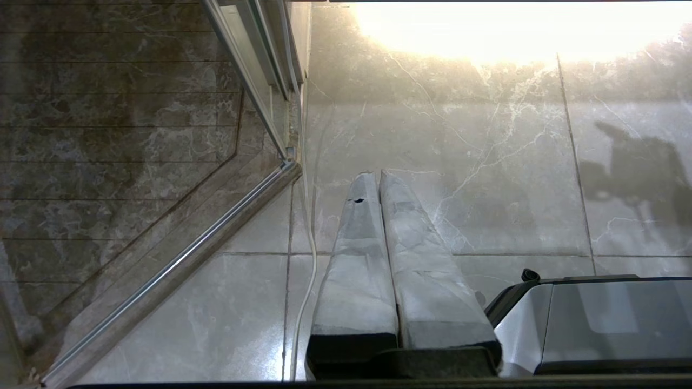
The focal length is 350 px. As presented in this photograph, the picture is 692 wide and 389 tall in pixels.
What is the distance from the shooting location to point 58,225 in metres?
0.65

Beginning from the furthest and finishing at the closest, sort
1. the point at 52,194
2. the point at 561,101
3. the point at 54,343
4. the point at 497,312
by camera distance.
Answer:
the point at 561,101
the point at 52,194
the point at 54,343
the point at 497,312

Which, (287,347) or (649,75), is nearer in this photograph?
(287,347)

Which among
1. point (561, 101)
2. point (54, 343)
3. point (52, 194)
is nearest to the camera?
point (54, 343)

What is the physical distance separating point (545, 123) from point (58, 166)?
972mm

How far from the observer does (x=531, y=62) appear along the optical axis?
763 millimetres

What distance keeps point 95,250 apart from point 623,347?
804mm

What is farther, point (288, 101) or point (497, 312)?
point (288, 101)

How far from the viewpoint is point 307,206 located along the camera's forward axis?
681mm

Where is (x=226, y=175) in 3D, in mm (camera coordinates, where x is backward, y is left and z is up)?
(-672, 226, 47)

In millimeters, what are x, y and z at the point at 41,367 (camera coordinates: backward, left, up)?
(-570, 485, -269)

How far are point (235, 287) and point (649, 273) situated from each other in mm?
756

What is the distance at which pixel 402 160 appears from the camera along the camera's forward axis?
2.314 feet

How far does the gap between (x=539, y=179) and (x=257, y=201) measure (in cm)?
54.8

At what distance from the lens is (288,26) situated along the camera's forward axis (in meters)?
0.56

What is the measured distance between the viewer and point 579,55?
76.7cm

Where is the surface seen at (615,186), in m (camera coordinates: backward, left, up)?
(-0.689, -0.530, 0.026)

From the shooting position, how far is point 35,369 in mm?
567

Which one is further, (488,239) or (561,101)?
(561,101)

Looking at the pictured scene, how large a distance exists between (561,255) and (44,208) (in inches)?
38.16

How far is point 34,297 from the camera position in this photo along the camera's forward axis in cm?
62.2

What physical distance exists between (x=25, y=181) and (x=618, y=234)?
113.1 centimetres

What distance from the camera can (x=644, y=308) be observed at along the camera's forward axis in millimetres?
408
